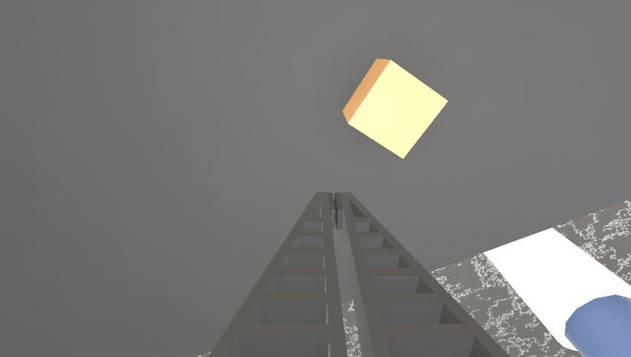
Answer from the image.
point-to-point distance point [526, 352]–the cube at [393, 107] (metres): 2.056
point [33, 152] range from camera (metres): 0.260
depth reading for the cube at [393, 107] (metres): 0.199
point [526, 352] camera depth (metres): 1.640
camera depth of point [447, 6] (metres): 0.218
depth of point [202, 126] (metres): 0.251
point [109, 64]-point [119, 356] closer to camera: point [109, 64]
